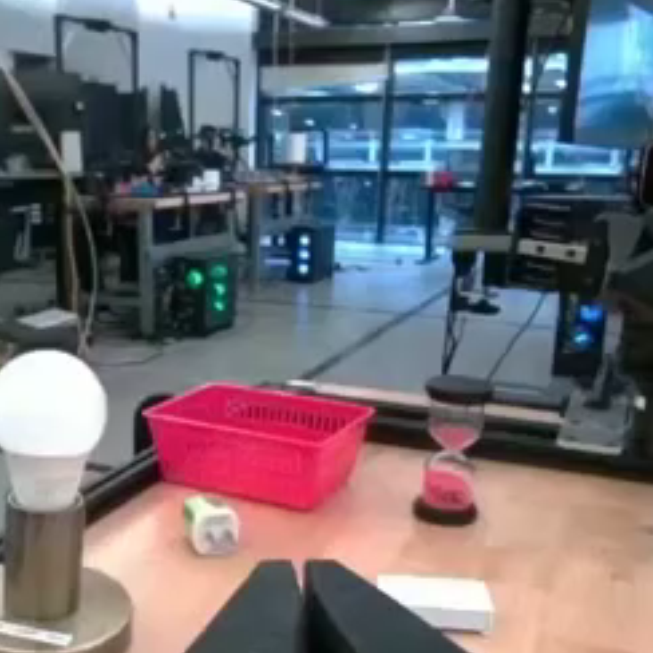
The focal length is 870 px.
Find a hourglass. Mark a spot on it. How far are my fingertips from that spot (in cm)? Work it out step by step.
Where the fingertips would meet: at (292, 589), depth ≈ 11.0 cm
Hourglass: at (458, 392), depth ≈ 59.6 cm
Ahead = object depth - fingertip depth = 59.6 - 11.0 = 48.6 cm
Right of the fingertips ≈ 15.9 cm
Down from the fingertips ≈ -5.0 cm
Total distance = sqrt(ahead^2 + right^2 + down^2) = sqrt(48.6^2 + 15.9^2 + (-5.0)^2) = 51.4 cm
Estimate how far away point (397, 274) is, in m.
5.243
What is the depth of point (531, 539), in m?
0.592
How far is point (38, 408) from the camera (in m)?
0.405
